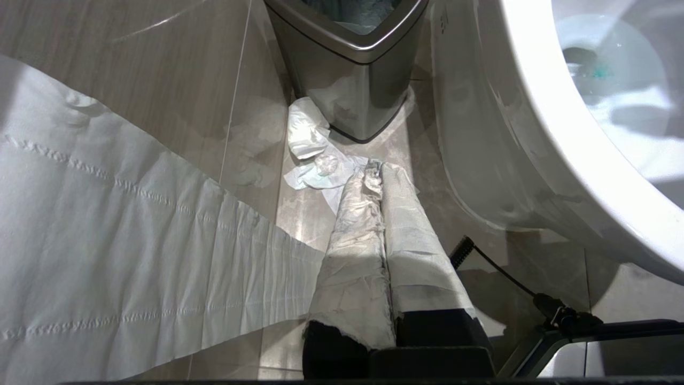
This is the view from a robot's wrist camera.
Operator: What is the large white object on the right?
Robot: It is a toilet.
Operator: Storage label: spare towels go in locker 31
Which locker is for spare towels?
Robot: Spare towels go in locker 31.
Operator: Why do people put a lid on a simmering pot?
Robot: A lid traps heat and steam, so the food cooks with less energy and loses less water.
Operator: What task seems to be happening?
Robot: Picking up litter from the floor
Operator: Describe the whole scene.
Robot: The view looks down at a tiled bathroom floor, with a toilet on one side and a metallic-looking bin at the top. Crumpled white scraps lie near the bin, and a gripper with pale wrapped fingers reaches toward them. A wide, white, wrinkled material with stitch-like lines fills much of the left side.
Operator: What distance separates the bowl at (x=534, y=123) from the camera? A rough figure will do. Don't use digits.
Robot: Thirteen inches
